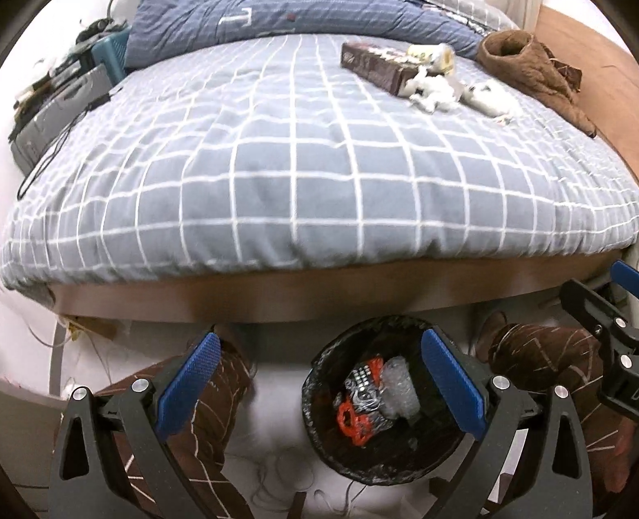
**does the black-lined trash bin at pixel column 322, row 388 exceed 280 mm in distance from the camera**
yep

**If you measured from the camera, would the brown box at pixel column 375, row 67 or point column 311, row 113 be closer?**
point column 311, row 113

**What depth would a depth sensor at the camera report for point column 178, row 333? (in mm)**
about 643 mm

**Which is nearer in depth, point column 401, row 205 or point column 163, row 86?**
point column 401, row 205

**Estimate the camera's range to point column 106, row 229. (in mm)**
about 176 mm

